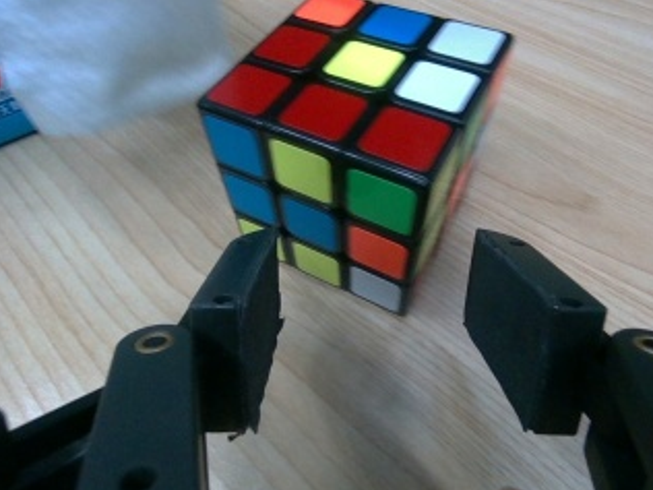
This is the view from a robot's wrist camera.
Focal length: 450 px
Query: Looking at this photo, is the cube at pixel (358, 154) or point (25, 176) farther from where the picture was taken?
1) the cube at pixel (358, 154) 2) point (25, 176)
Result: 2)
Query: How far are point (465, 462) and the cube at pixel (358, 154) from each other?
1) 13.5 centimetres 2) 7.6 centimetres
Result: 2)
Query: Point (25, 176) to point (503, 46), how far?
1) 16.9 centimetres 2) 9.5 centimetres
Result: 1)
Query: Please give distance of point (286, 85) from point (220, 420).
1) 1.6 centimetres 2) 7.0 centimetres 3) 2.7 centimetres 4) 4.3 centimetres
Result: 2)
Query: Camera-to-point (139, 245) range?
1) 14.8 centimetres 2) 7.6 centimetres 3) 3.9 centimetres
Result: 1)
